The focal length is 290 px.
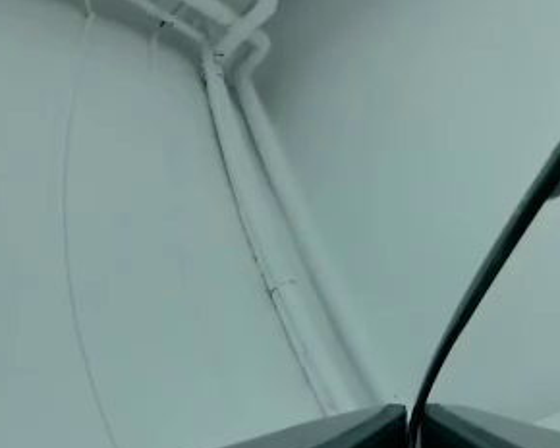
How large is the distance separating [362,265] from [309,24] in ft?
4.577

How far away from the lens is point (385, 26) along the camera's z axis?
1.228 m

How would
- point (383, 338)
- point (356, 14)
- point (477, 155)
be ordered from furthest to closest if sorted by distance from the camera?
point (356, 14)
point (383, 338)
point (477, 155)

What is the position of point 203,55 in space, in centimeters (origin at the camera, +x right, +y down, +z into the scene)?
(-44.8, -87.4, 156.3)

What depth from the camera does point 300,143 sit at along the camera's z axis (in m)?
1.434

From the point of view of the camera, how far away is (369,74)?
1231 millimetres

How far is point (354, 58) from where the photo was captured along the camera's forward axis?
130.7 centimetres

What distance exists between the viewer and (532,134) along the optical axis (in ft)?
2.377

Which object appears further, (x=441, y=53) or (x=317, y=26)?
(x=317, y=26)

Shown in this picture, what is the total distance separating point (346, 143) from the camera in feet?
4.096

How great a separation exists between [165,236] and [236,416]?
502 mm

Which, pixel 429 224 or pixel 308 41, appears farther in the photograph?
pixel 308 41

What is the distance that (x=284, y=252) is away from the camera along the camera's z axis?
109.3cm

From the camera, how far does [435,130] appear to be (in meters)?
0.979

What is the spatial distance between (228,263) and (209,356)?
0.307m

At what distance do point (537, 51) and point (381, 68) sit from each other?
0.659 m

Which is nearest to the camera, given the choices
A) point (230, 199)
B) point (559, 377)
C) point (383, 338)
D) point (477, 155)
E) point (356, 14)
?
point (559, 377)

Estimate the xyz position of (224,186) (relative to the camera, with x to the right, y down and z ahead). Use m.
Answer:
(-0.206, -0.140, 1.172)

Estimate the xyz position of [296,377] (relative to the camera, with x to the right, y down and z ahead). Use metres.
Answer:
(0.023, 0.447, 0.812)

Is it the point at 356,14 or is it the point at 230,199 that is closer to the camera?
the point at 230,199

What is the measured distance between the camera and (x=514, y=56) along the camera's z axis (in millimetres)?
797

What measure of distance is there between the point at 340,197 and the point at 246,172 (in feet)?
1.269

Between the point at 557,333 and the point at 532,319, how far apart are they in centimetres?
9.4
